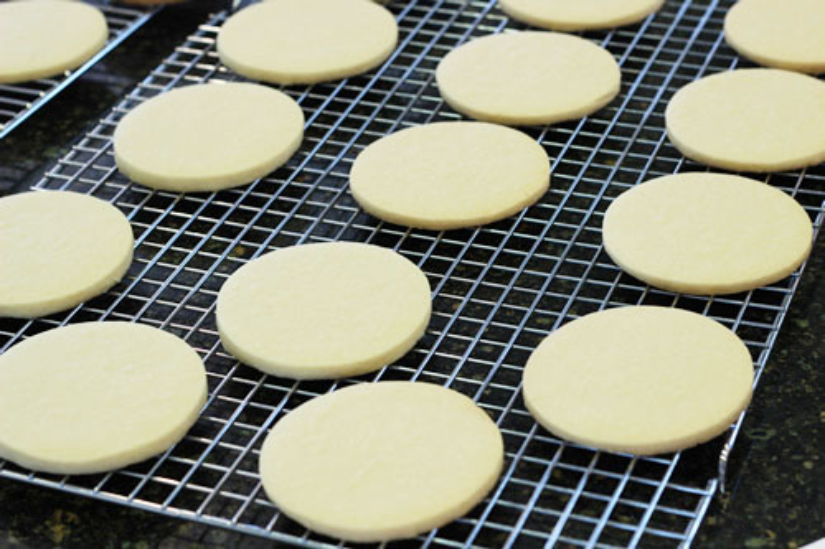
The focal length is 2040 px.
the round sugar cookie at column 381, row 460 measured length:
0.075 m.
